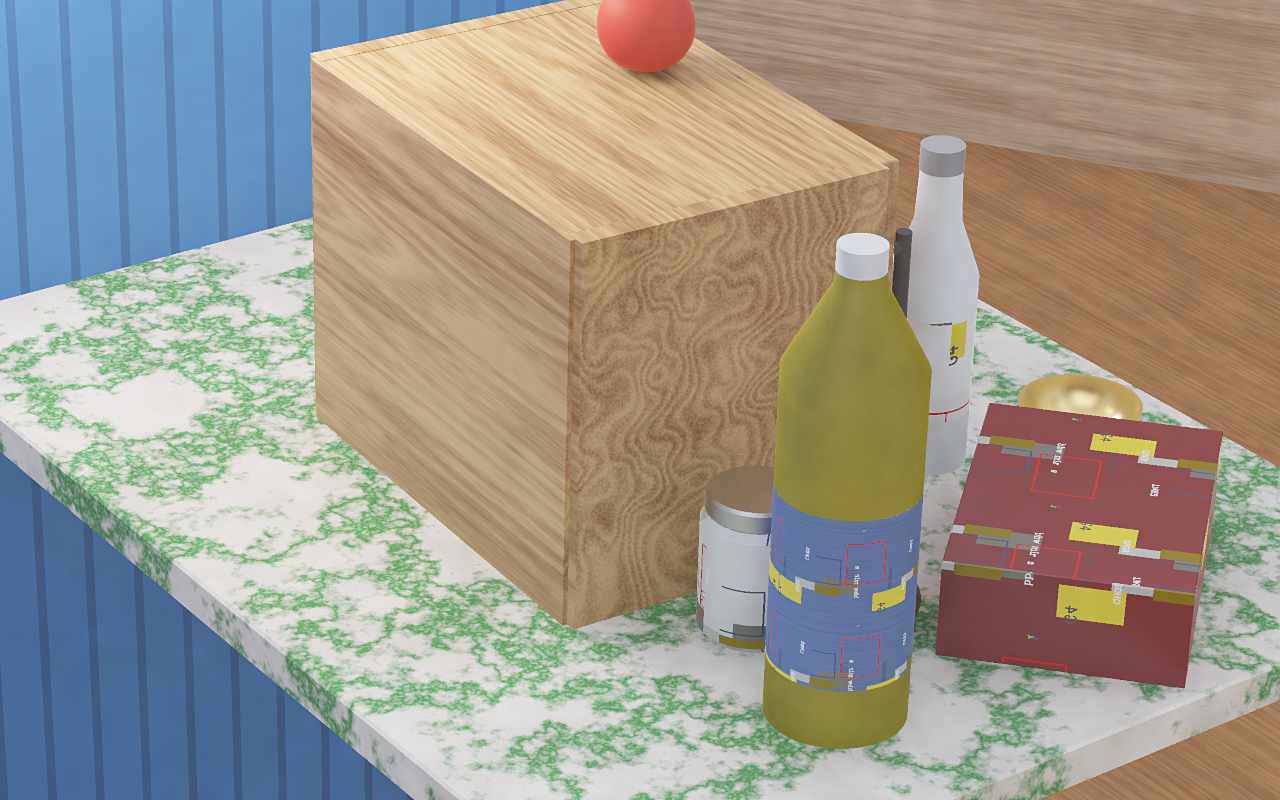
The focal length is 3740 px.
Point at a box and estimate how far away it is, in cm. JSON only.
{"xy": [1080, 545], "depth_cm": 231.7}
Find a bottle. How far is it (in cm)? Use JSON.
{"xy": [943, 298], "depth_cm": 247.3}
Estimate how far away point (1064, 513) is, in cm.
235.3
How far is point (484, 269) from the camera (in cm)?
232.4
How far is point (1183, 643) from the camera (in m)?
2.29
